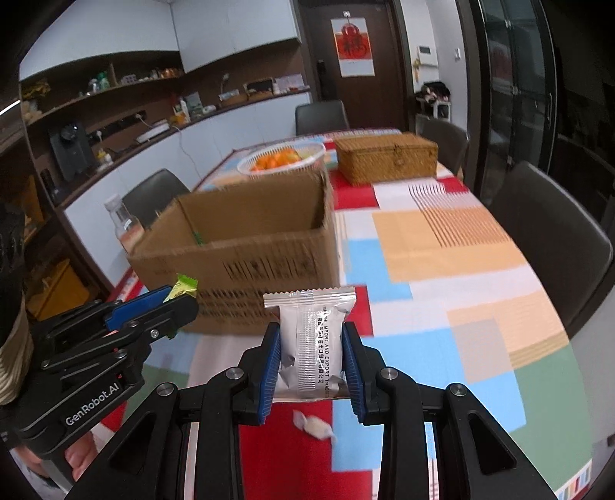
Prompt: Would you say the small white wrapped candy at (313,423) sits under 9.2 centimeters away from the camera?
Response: No.

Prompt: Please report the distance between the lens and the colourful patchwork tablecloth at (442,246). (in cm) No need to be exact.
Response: 35

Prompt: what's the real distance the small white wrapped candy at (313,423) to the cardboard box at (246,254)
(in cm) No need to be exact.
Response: 17

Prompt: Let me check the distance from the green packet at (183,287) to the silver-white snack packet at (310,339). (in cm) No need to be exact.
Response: 9

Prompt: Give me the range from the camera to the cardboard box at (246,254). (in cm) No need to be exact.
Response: 19

